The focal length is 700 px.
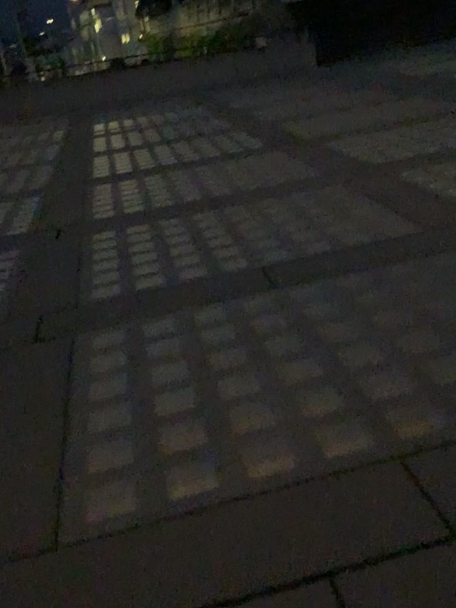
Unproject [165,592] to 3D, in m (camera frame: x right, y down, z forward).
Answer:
(-0.17, 0.77, 1.94)

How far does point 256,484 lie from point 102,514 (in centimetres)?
50

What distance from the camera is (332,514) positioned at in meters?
2.12

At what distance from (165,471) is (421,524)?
2.94 ft

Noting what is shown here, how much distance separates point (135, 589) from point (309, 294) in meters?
2.11

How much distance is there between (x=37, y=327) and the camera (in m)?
3.95

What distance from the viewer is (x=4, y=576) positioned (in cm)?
210

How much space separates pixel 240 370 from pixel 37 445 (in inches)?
35.1

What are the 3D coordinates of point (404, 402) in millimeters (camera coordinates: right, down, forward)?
(665, 372, 2631)

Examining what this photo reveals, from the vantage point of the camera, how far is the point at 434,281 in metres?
3.68

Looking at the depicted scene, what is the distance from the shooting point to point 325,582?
1.87 m

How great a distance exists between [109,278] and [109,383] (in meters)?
1.46

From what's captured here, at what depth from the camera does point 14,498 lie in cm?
247

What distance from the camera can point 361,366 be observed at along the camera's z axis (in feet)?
9.67

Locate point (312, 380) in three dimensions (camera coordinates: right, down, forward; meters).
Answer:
(0.35, 0.31, 2.91)

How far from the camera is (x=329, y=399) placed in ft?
9.00

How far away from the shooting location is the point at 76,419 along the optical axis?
293 centimetres
